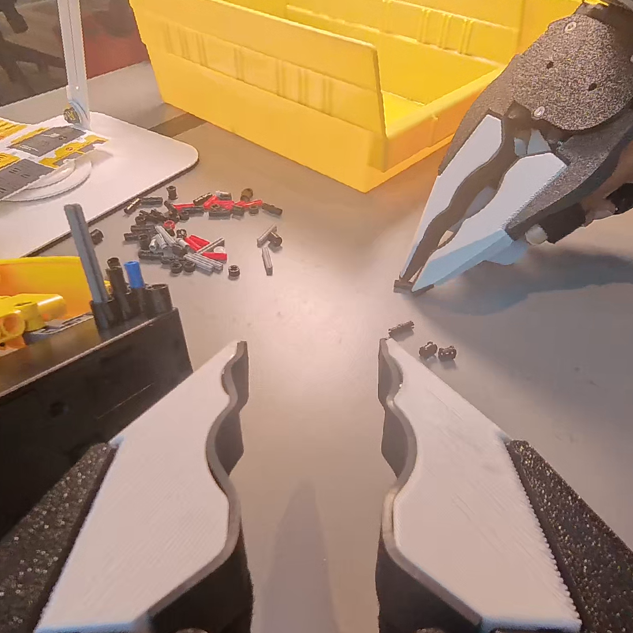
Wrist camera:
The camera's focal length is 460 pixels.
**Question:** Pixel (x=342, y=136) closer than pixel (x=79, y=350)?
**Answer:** No

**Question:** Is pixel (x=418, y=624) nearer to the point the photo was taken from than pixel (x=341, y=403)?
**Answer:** Yes

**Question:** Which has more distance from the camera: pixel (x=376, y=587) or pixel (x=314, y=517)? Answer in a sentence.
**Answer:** Pixel (x=314, y=517) is deeper.

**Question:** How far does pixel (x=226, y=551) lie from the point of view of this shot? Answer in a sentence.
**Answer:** The camera is 6.6 cm from pixel (x=226, y=551).

